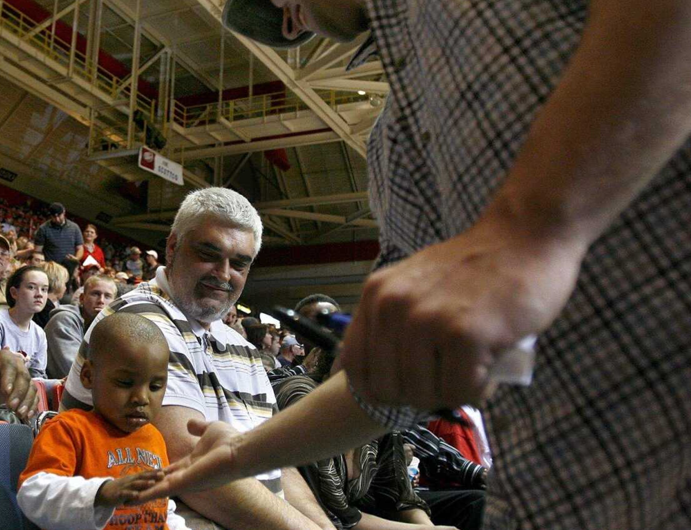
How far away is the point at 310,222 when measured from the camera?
21.7 metres

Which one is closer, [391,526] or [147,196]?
[391,526]

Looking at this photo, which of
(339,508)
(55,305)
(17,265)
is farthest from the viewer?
(17,265)

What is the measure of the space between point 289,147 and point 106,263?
494cm

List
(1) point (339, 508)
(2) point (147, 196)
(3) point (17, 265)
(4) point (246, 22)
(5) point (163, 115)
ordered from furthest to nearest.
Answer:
1. (2) point (147, 196)
2. (5) point (163, 115)
3. (3) point (17, 265)
4. (1) point (339, 508)
5. (4) point (246, 22)

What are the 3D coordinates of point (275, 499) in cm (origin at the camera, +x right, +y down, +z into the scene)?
(-20, 65, 209)

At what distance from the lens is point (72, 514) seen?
5.31ft

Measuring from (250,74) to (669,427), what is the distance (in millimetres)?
13604

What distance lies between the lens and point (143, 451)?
6.42 ft

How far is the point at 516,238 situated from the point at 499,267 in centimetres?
3

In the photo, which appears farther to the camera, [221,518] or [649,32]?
[221,518]

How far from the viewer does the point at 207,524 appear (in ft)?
6.67

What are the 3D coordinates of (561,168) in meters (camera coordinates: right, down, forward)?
(0.16, -0.07, 0.55)

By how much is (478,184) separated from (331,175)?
18035 mm

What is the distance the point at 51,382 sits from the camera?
10.7ft

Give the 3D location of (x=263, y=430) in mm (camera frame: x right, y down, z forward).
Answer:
(-119, 240, 1086)

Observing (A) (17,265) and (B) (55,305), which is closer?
(B) (55,305)

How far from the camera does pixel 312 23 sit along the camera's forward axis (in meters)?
1.13

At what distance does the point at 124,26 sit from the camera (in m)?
14.3

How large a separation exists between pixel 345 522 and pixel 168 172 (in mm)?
11302

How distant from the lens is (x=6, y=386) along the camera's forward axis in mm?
1590

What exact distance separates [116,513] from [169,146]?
14113mm

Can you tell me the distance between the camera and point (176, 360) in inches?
85.6
